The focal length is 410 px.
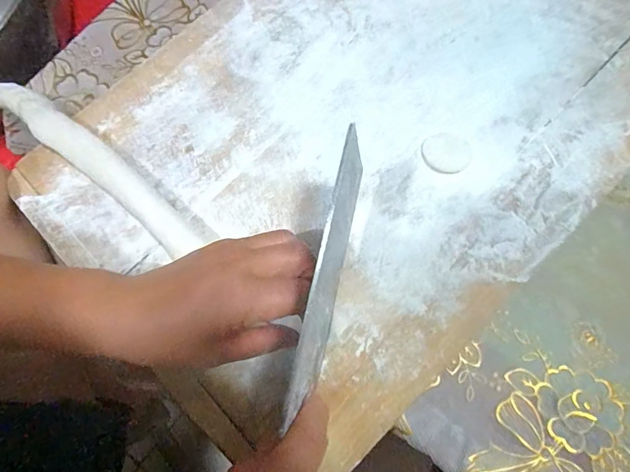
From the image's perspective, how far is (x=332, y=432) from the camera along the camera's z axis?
0.27 m

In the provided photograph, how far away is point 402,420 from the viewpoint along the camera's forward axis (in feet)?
0.96

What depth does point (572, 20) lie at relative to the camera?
33.4 centimetres

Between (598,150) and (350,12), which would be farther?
(350,12)

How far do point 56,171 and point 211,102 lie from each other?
132mm

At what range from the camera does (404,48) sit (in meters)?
0.34

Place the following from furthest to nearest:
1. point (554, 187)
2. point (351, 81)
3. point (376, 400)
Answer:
point (351, 81)
point (554, 187)
point (376, 400)

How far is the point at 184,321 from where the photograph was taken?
224 millimetres

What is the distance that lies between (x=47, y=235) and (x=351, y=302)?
0.23 m

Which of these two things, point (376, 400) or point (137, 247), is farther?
point (137, 247)

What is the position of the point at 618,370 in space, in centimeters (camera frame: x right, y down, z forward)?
(21.6, 9.6, 29.4)

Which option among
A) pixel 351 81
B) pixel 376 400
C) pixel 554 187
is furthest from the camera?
pixel 351 81

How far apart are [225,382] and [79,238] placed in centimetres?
15.3

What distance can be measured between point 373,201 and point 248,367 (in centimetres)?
14.7

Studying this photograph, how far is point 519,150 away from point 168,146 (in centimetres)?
26.8

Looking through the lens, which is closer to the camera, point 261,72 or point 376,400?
point 376,400

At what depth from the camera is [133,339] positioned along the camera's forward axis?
0.757 feet

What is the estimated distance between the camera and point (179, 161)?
0.32 meters

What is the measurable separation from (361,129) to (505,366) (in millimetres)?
205

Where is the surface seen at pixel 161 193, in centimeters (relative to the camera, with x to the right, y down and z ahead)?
(-11.7, -3.2, 31.5)

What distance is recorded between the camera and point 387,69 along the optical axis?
333mm

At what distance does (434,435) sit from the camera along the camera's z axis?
11.41 inches

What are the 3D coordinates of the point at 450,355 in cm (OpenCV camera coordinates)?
(9.2, 8.1, 28.1)
